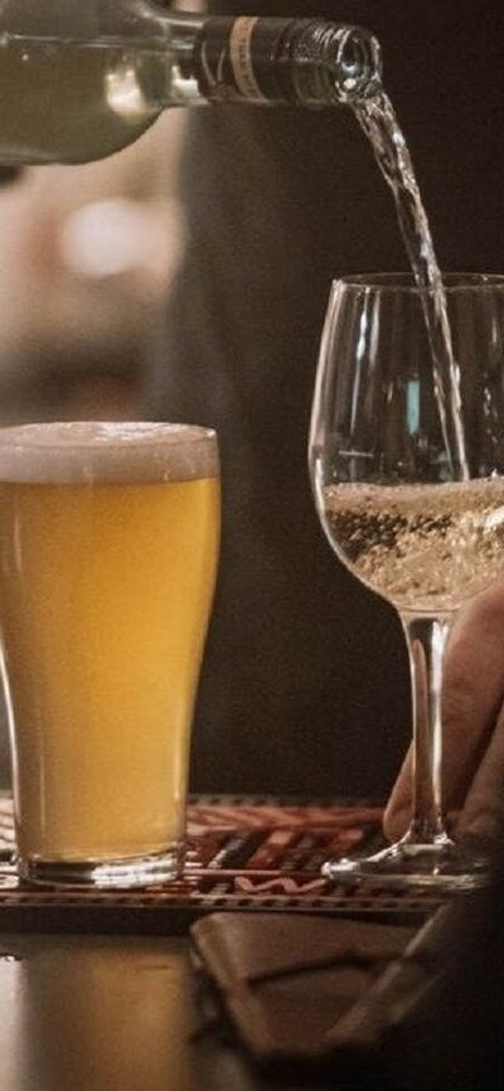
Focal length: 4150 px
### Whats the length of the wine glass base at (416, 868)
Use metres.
0.06 m, roughly.

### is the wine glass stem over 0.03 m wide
Nope.

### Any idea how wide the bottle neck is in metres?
0.03 m wide.

